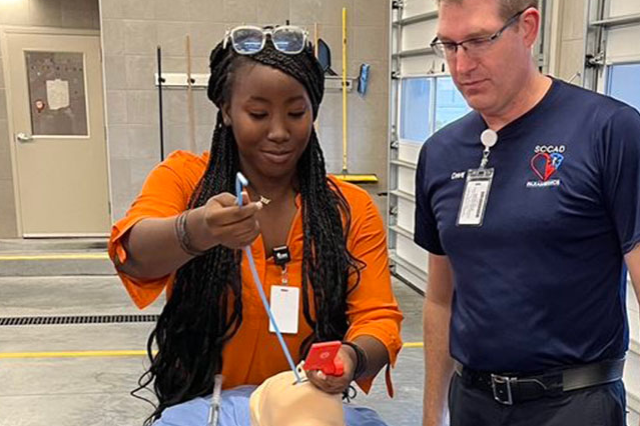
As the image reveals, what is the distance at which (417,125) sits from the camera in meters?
6.22

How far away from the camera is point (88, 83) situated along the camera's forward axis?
282 inches

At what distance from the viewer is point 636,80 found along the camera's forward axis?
3406mm

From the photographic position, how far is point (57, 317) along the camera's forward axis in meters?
5.27

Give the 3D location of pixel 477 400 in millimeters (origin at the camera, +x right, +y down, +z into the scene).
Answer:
(369, 441, 1597)

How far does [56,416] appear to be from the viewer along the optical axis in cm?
360

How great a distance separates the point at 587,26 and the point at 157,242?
3045 mm

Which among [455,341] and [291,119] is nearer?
[291,119]

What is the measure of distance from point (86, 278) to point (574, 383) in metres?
5.68

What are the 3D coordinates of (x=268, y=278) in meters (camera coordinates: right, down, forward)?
(-0.11, 0.14, 1.44)

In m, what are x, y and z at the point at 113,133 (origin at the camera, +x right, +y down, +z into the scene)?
(-1.93, -0.74, 6.60)

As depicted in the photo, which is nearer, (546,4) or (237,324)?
(237,324)

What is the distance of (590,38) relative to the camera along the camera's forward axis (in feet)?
11.8

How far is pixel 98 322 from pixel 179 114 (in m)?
2.31

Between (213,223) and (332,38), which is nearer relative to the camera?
(213,223)

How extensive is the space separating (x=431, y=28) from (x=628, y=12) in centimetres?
251

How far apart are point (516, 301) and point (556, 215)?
8.2 inches

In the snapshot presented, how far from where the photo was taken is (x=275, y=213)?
4.90ft

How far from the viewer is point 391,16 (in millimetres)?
6379

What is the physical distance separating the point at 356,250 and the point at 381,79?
5563 millimetres

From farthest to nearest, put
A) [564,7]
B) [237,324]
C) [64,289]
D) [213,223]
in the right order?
[64,289] > [564,7] > [237,324] > [213,223]

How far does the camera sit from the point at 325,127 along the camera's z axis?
6.87 m

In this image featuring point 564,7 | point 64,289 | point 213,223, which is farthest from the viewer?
point 64,289
